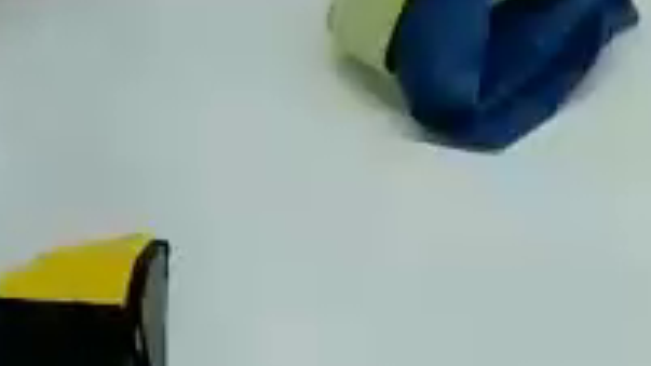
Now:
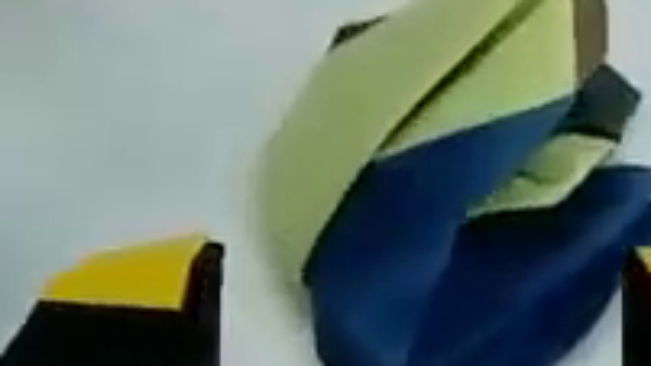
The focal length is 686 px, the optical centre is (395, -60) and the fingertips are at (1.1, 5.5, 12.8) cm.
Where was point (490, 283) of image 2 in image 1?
[521, 36]
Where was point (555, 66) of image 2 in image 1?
out of view
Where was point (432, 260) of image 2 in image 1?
[478, 29]
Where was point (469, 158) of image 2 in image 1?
out of view
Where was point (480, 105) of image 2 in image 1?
out of view
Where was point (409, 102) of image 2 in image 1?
out of view
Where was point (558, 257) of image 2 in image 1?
[564, 8]
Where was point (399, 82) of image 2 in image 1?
out of view
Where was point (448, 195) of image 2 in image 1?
out of view
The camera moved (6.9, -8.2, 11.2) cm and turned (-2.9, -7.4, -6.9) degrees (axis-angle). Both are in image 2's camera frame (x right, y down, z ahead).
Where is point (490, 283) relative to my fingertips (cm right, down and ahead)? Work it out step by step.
In image 1: (521, 36)
Lens distortion: too large to triangulate
Depth by eye ≈ 22.4 cm
Right of the camera ≈ 3.4 cm
Down from the camera ≈ 12.4 cm
From the fingertips = (right, down, depth) - fingertips = (3.4, 12.4, 22.4) - (1.1, 5.5, 12.8) = (2.3, 6.9, 9.6) cm
Between the fingers? no
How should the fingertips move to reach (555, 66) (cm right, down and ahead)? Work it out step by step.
In image 1: out of view, so can't triangulate
Depth by eye ≈ 23.4 cm
Right of the camera ≈ 5.6 cm
Down from the camera ≈ 4.4 cm
From the fingertips = (right, down, depth) - fingertips = (5.6, 4.4, 23.4) - (1.1, 5.5, 12.8) = (4.5, -1.1, 10.6) cm
Between the fingers? no
